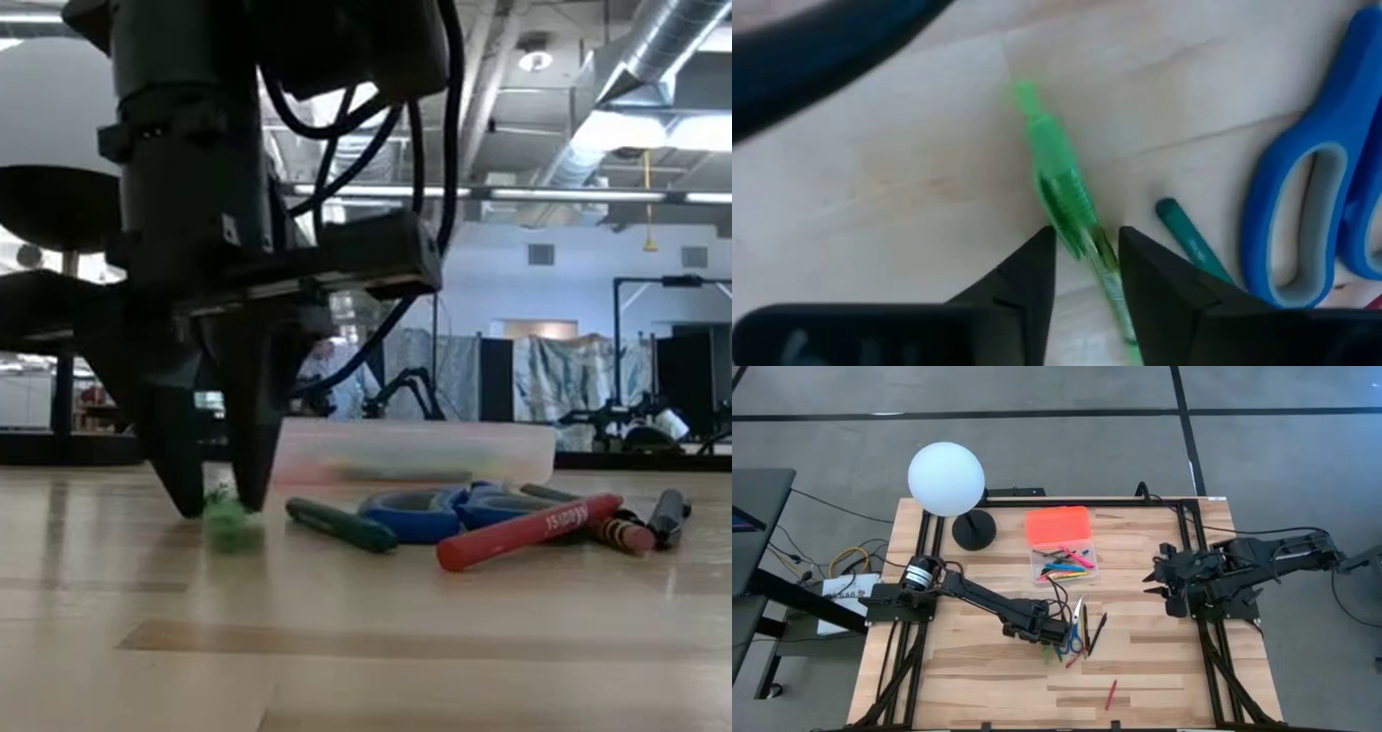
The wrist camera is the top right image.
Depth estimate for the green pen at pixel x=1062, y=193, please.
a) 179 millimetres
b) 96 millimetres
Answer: b)
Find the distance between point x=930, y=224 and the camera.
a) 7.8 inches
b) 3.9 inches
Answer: b)
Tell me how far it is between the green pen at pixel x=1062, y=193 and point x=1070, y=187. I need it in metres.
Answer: 0.003 metres
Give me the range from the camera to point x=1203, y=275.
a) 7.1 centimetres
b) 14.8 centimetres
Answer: a)
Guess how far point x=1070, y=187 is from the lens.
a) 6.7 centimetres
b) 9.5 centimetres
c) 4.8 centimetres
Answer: b)
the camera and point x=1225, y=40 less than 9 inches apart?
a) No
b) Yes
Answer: b)
